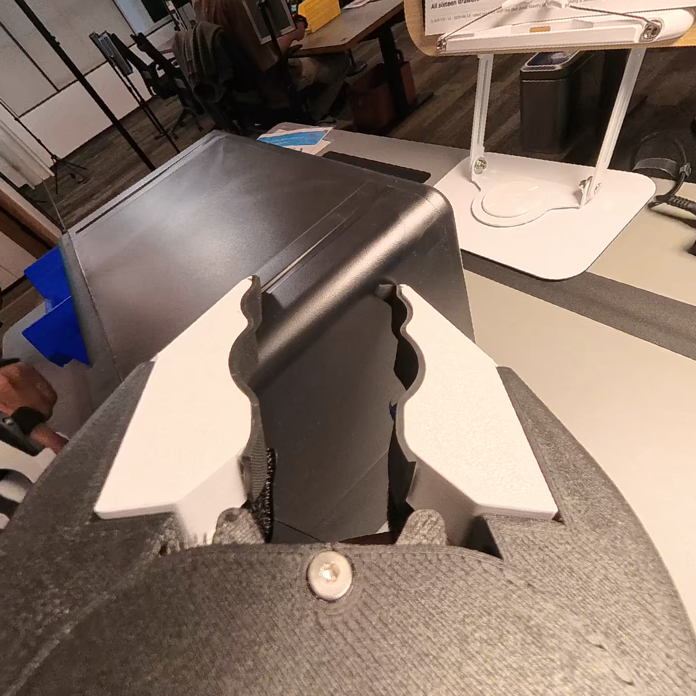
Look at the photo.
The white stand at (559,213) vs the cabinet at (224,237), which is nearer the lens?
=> the cabinet
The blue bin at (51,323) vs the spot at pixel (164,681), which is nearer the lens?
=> the spot at pixel (164,681)
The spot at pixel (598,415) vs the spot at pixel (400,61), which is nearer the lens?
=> the spot at pixel (598,415)
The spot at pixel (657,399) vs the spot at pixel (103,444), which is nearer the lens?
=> the spot at pixel (103,444)
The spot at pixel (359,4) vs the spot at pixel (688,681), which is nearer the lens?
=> the spot at pixel (688,681)
